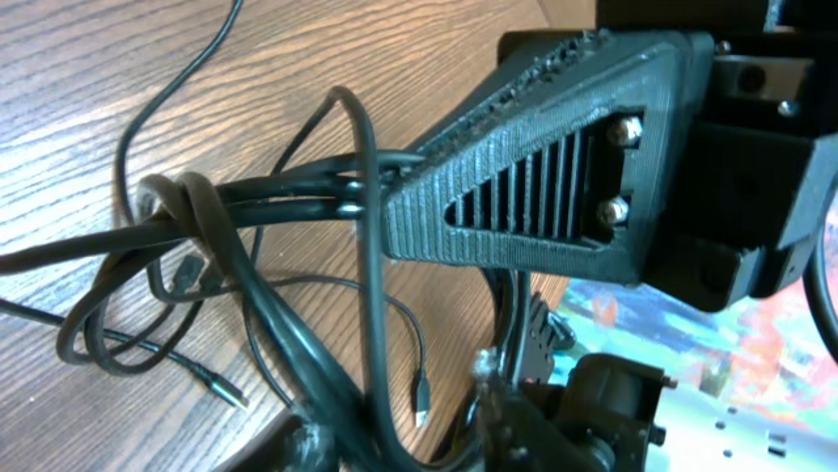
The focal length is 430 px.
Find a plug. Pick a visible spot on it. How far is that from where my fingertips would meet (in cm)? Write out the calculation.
Where the fingertips would meet: pixel (416, 387), depth ≈ 9.5 cm
Plug: pixel (423, 384), depth ≈ 38.2 cm
Forward = object depth - fingertip depth = 38.2 - 9.5 = 28.7 cm
Right of the fingertips ≈ 0.3 cm
Down from the fingertips ≈ 9.9 cm
Distance = √(forward² + right² + down²) = √(28.7² + 0.3² + 9.9²) = 30.4 cm
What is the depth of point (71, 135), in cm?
24.9
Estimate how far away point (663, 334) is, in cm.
96.3
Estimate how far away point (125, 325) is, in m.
0.249
